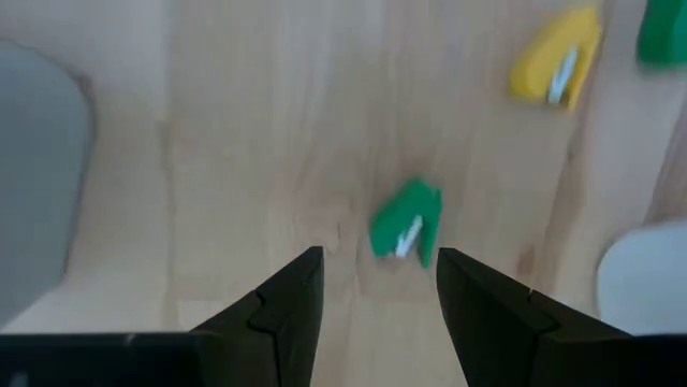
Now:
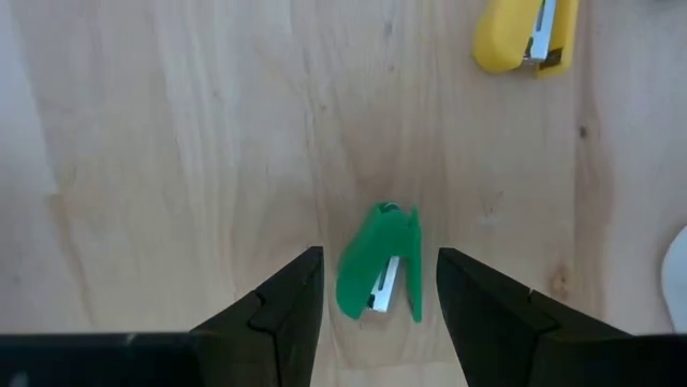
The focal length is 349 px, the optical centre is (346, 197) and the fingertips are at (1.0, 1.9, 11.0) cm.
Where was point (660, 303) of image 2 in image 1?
[592, 290]
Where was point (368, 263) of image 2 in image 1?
[398, 219]
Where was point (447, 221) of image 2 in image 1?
[459, 203]
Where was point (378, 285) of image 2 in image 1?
[403, 235]
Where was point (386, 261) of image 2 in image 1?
[412, 219]
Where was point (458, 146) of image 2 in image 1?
[481, 149]
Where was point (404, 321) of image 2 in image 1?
[411, 269]
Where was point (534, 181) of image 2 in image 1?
[527, 184]
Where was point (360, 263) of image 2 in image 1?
[391, 219]
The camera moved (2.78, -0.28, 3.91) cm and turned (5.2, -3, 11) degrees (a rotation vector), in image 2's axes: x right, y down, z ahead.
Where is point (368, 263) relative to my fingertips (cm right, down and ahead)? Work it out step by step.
In image 1: (398, 219)
Lens distortion: small
Without the rotation = (398, 219) rotated by (-5.2, 3, -11) degrees = (424, 239)
Disparity in x = 424 - 368 = 56 px
Pixels from centre = 424 - 346 = 78 px
Depth = (focal length · move right - pixels from centre · move ahead) / disparity = (349 · 2.78 - 78 · 3.91) / 56 = (970.22 - 304.98) / 56 = 665.24 / 56 = 11.9 cm
Right of the camera = (x - centre x) · depth / focal length = (368 - 346) · 11.9 / 349 = 0.8 cm
Down from the camera = (y - centre y) · depth / focal length = (263 - 197) · 11.9 / 349 = 2.3 cm
Offset = (right, down, depth) - fingertips = (0.8, 2.3, 11.9) - (1.0, 1.9, 11.0) = (-0.2, 0.4, 0.9) cm
Would the fingertips close on that exact spot? maybe
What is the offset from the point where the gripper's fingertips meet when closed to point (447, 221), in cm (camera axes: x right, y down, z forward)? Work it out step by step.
In image 1: (459, 203)
Lens distortion: small
Without the rotation = (459, 203) rotated by (-5.2, 3, -11) degrees = (482, 211)
Disparity in x = 482 - 447 = 35 px
Pixels from centre = 482 - 346 = 136 px
Depth = (focal length · move right - pixels from centre · move ahead) / disparity = (349 · 2.78 - 136 · 3.91) / 35 = (970.22 - 531.76) / 35 = 438.46 / 35 = 12.5 cm
Right of the camera = (x - centre x) · depth / focal length = (447 - 346) · 12.5 / 349 = 3.6 cm
Down from the camera = (y - centre y) · depth / focal length = (221 - 197) · 12.5 / 349 = 0.9 cm
Offset = (right, down, depth) - fingertips = (3.6, 0.9, 12.5) - (1.0, 1.9, 11.0) = (2.6, -1.0, 1.5) cm
Would the fingertips close on that exact spot? no
